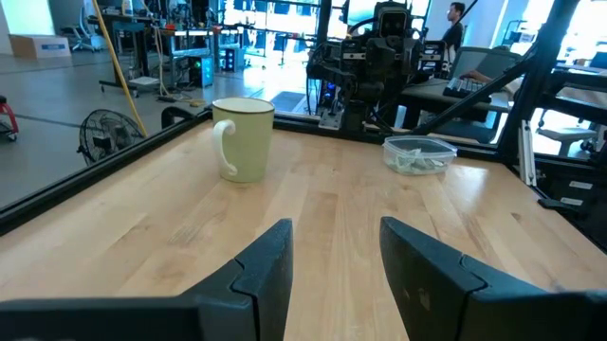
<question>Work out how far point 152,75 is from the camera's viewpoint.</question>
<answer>about 4.45 meters</answer>
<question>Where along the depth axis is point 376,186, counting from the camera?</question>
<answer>about 0.53 meters</answer>
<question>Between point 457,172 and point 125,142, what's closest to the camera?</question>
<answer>point 457,172</answer>
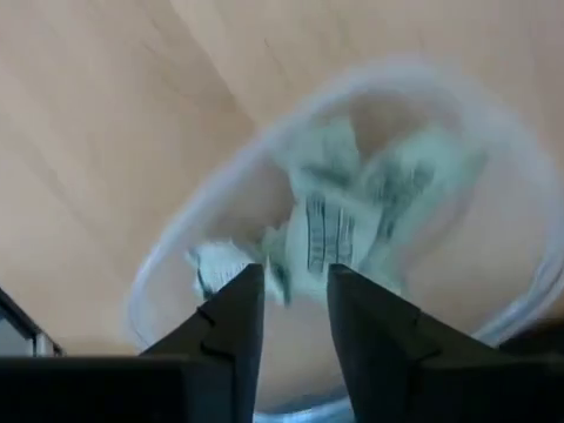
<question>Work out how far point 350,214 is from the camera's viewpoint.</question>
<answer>about 0.15 meters</answer>
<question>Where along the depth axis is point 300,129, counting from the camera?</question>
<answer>about 0.15 meters</answer>
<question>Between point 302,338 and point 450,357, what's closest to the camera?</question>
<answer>point 450,357</answer>
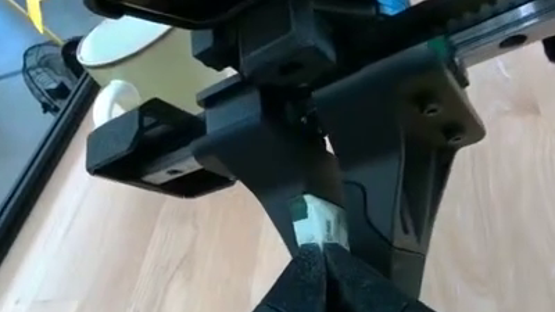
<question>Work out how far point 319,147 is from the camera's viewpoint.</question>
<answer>about 0.14 meters</answer>
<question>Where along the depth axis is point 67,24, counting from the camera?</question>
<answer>about 3.44 meters</answer>
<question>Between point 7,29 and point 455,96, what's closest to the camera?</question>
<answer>point 455,96</answer>
